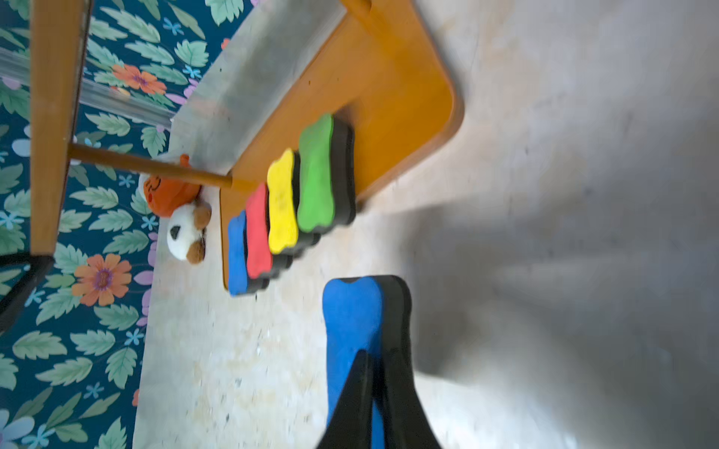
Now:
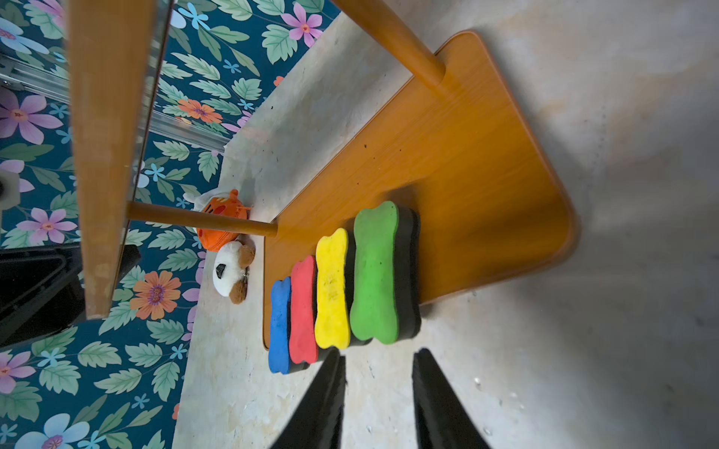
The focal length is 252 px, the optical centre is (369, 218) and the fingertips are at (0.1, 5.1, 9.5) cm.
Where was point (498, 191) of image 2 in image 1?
[409, 93]
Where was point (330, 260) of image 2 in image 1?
[279, 179]
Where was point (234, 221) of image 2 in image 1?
[186, 171]
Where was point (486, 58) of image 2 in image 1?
out of view
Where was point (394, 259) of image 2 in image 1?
[331, 156]
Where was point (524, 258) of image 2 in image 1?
[426, 138]
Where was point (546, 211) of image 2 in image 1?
[438, 99]
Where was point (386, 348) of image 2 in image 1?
[333, 249]
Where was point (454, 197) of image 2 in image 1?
[378, 107]
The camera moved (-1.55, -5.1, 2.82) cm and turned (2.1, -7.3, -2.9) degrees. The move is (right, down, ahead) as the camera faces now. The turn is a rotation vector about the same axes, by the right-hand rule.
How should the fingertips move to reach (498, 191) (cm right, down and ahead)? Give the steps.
Same point in image 1: (409, 93)
Lens distortion: small, but non-square pixels can throw off triangulation
Estimated depth ~ 12.1 cm
Right of the camera = (x - centre x) * depth / focal length = (498 - 369) * 12.1 / 252 = 6.2 cm
Down from the camera = (y - centre y) * depth / focal length = (191 - 218) * 12.1 / 252 = -1.3 cm
From the fingertips = (right, down, depth) - fingertips = (6.2, -1.3, 12.1) - (0.1, 5.1, 9.5) = (6.1, -6.4, 2.6) cm
Between the fingers? no
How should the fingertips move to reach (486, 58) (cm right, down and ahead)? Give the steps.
Same point in image 1: out of view, so can't triangulate
Estimated depth ~ 13.6 cm
Right of the camera ~ 6.3 cm
Down from the camera ~ -8.1 cm
From the fingertips = (right, down, depth) - fingertips = (6.3, -8.1, 13.6) - (0.1, 5.1, 9.5) = (6.2, -13.2, 4.1) cm
Between the fingers? no
